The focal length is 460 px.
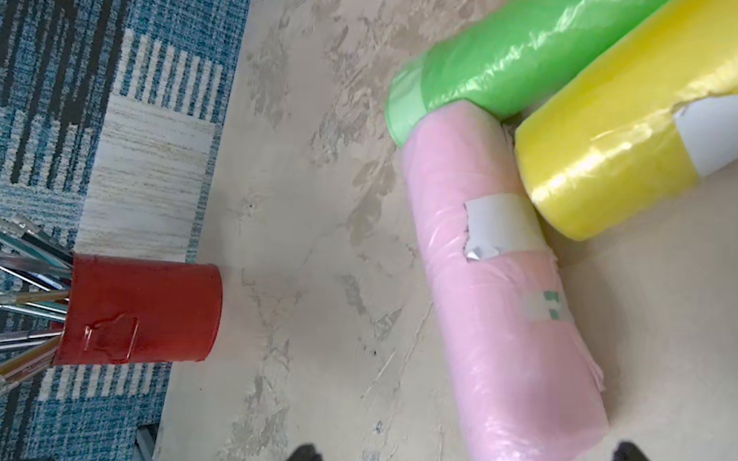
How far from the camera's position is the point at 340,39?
14.91 inches

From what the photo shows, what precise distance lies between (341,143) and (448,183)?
18.2cm

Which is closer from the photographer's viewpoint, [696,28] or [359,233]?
[696,28]

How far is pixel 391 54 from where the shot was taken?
317 millimetres

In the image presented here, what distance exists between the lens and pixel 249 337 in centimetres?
43.4

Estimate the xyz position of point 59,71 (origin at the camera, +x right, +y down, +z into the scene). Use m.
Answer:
(-0.313, -0.156, 0.556)

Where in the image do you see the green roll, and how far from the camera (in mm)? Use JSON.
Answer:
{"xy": [553, 24], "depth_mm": 166}

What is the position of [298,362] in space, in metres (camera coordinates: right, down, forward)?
(-0.047, 0.089, 0.358)

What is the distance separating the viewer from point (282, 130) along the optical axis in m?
0.44

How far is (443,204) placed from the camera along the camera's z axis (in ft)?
0.60

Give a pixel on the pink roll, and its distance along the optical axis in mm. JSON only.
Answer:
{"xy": [504, 333], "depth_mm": 152}

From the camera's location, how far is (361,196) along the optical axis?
0.32 m

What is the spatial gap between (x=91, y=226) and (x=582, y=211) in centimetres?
58.3

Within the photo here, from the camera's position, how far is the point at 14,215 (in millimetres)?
559

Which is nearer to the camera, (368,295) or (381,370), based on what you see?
(381,370)

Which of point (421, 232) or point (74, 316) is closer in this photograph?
point (421, 232)

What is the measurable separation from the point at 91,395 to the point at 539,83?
0.63m

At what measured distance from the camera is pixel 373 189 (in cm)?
31.2

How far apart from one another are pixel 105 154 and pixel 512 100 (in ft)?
1.74
